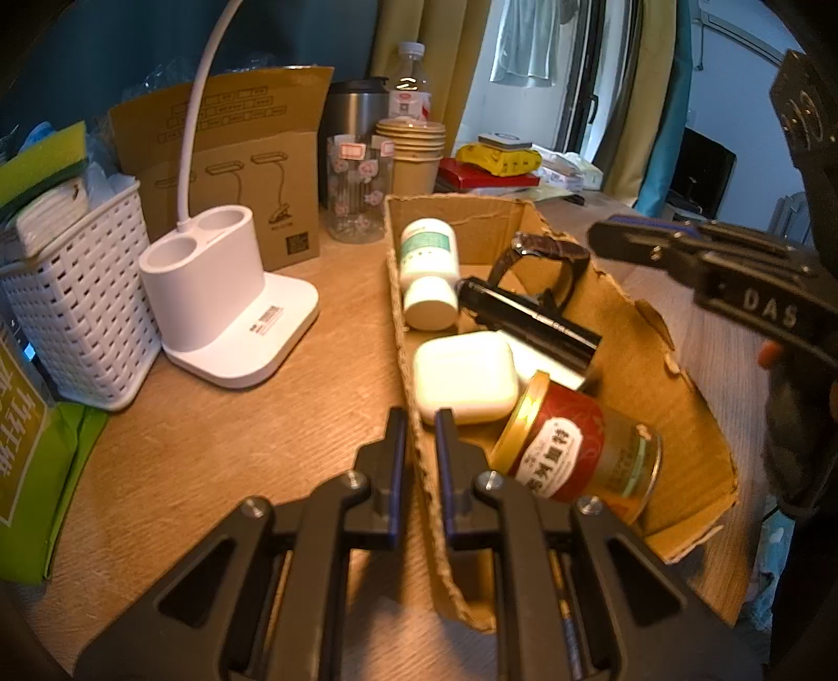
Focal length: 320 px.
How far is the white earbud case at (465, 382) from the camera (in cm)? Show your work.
Real size ~ 4.5 cm
Edge pixels: (458, 335), (473, 424)
Size in the image = sqrt((473 - 458)**2 + (424 - 335)**2) = 90 px
Depth = focal length * real size / size in the image = 320 * 4.5 / 90 = 16.0 cm
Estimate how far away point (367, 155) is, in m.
0.24
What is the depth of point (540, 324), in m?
0.17
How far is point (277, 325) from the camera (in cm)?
19.2
